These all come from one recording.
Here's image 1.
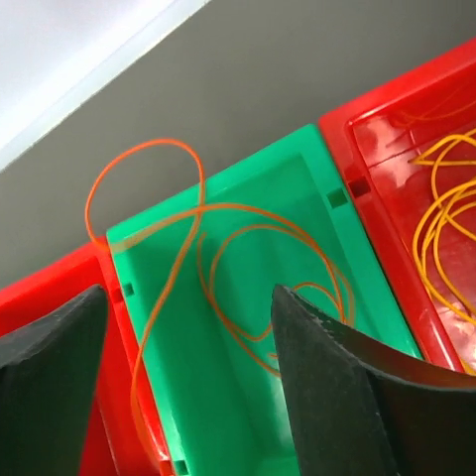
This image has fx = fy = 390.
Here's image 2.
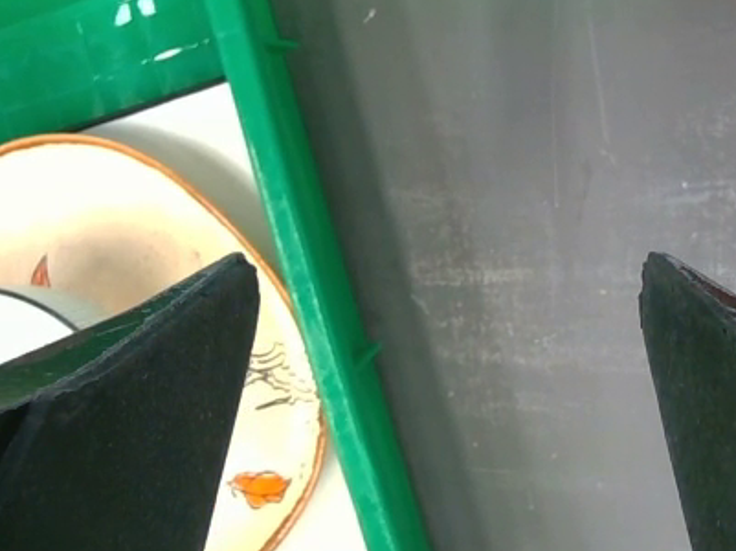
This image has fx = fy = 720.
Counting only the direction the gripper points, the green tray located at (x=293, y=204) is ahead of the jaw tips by 7 centimetres.
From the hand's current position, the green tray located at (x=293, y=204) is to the left.
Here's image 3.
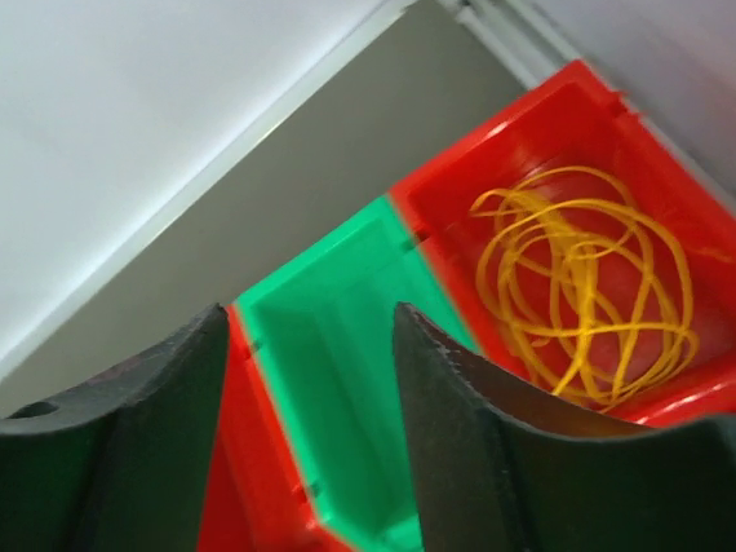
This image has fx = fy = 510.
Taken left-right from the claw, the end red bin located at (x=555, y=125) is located 13 centimetres to the right.
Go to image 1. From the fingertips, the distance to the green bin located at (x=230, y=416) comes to 12 centimetres.
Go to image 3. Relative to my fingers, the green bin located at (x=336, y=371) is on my right.
